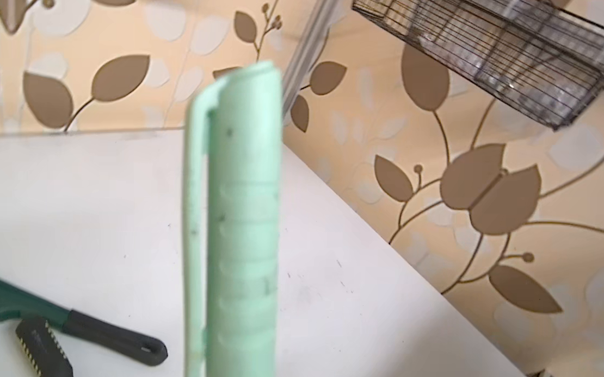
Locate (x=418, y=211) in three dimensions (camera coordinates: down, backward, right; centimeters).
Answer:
(4.6, -79.4, 22.7)

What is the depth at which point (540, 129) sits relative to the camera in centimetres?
66.7

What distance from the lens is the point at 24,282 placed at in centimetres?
33.2

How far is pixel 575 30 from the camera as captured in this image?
0.593 meters

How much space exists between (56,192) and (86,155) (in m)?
0.101

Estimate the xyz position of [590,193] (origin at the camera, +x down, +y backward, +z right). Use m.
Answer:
(0.011, -0.641, 0.426)

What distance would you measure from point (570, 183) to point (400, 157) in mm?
268

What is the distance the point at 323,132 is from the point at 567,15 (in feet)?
1.480

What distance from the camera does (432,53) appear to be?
633 millimetres

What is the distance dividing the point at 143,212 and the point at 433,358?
1.551 ft

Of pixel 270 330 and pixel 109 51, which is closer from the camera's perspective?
pixel 270 330

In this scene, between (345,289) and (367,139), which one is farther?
(367,139)

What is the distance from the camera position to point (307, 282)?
557mm

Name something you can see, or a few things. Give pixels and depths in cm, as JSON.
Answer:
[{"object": "pale green clip cap", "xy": [241, 224], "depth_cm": 5.8}]

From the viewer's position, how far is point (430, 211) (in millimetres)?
780

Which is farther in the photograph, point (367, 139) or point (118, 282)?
point (367, 139)

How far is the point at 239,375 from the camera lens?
0.060m

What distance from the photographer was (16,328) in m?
0.278
